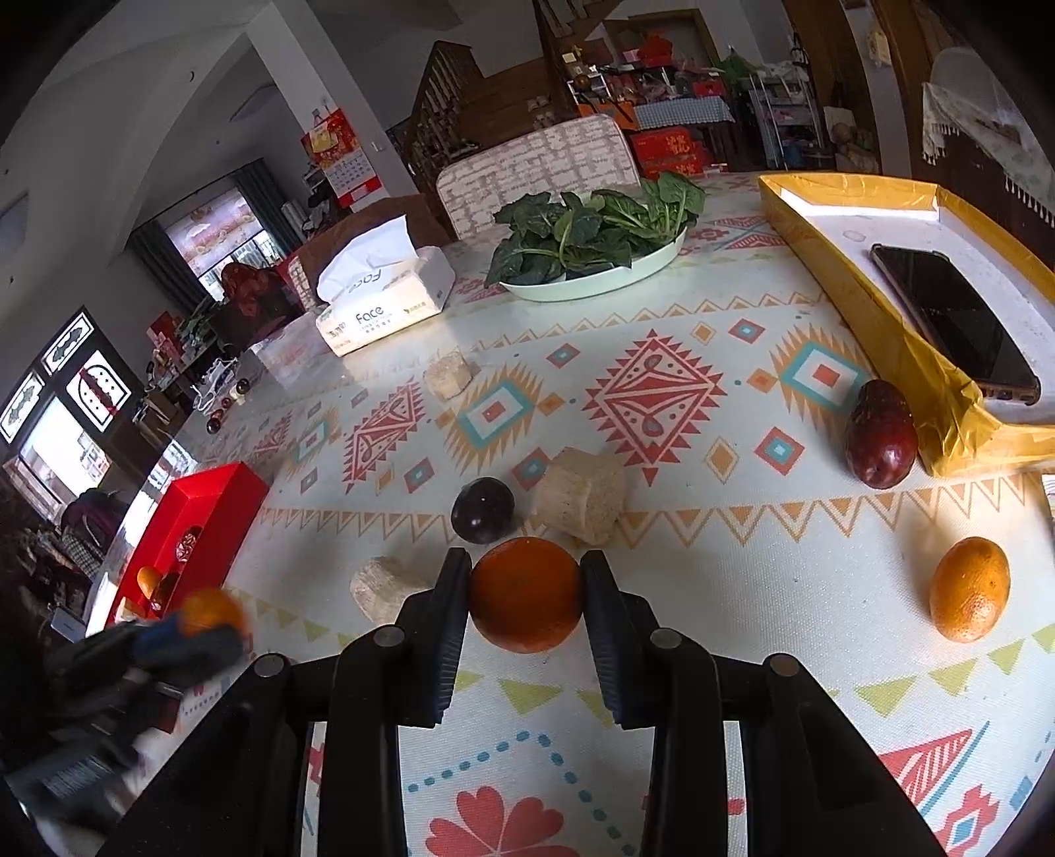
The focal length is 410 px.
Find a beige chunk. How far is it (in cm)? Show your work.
Position in the image: (580, 492)
Edges: (565, 531), (597, 455)
Size in pixels = sqrt((597 - 565)^2 + (531 - 455)^2) = 82 px
Actual size: about 2.9 cm
Distance = focal length * actual size / size in pixels = 410 * 2.9 / 82 = 14.5 cm
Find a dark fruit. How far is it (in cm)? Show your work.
Position in the image: (481, 513)
Edges: (479, 543), (486, 477)
Size in pixels = sqrt((486 - 479)^2 + (543 - 477)^2) = 66 px
Actual size: about 2.7 cm
Distance = focal length * actual size / size in pixels = 410 * 2.7 / 66 = 16.8 cm
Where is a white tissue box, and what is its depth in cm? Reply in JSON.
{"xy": [397, 296], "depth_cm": 36.0}
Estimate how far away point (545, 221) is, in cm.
28.4
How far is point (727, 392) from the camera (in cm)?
17.6
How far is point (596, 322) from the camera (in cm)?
25.8
